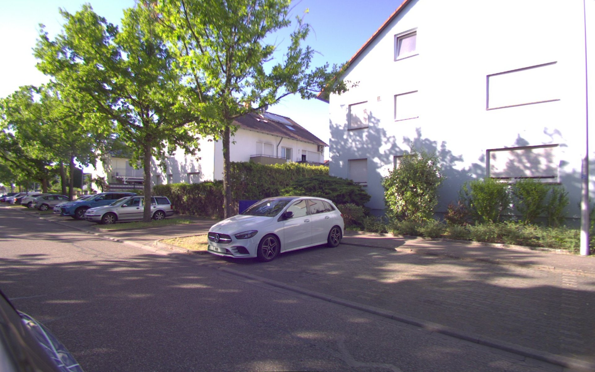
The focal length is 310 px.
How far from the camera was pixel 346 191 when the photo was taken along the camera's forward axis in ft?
42.9

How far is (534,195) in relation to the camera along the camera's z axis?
10090 millimetres

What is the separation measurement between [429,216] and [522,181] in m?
3.22

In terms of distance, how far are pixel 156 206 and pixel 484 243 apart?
51.5 ft

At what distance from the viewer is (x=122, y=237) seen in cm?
1151

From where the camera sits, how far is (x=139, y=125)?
1735 centimetres

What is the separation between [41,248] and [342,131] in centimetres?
1275

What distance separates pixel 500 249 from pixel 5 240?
15.4 m

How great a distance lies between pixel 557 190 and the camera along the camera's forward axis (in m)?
9.74

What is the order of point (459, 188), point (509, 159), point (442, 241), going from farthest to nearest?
point (459, 188), point (509, 159), point (442, 241)

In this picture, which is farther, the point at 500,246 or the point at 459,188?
the point at 459,188

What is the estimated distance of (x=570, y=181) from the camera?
10017 mm

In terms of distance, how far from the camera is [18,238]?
1096 centimetres

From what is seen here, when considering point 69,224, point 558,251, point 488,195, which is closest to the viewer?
point 558,251

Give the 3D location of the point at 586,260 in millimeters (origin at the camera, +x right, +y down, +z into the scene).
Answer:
(6616, 1663, 6976)

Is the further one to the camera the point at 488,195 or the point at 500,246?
the point at 488,195

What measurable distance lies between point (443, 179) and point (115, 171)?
40612mm

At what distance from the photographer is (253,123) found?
2831cm

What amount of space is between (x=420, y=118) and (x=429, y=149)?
137 cm

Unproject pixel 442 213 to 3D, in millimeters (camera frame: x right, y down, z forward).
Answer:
(6072, 1124, 12519)

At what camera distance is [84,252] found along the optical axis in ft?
27.7

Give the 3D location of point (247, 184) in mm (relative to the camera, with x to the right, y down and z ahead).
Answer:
(-2639, -18, 18103)

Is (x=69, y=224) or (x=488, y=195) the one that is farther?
(x=69, y=224)
